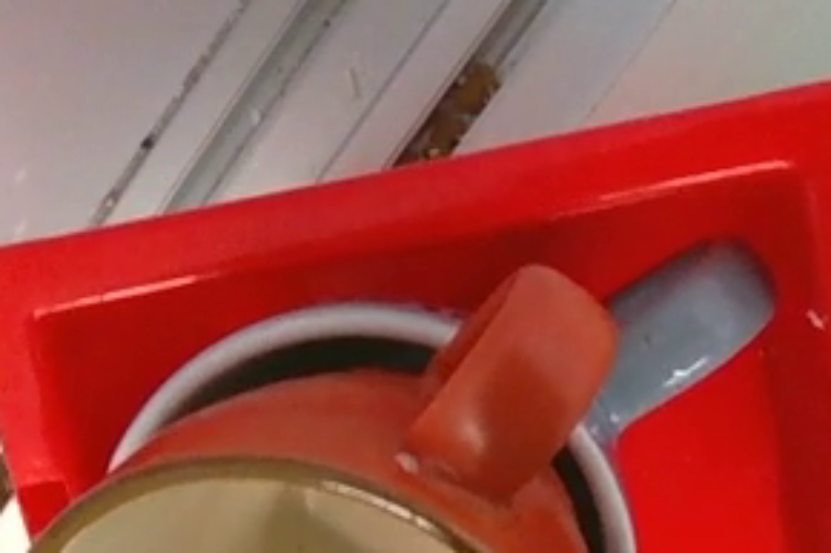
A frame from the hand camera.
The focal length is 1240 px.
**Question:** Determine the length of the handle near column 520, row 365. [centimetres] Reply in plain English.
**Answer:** Best guess, 2.3 cm.

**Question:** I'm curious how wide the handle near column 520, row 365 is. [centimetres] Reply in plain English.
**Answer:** About 1.5 cm across.

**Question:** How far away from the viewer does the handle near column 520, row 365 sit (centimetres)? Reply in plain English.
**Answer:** That's 12.0 cm.

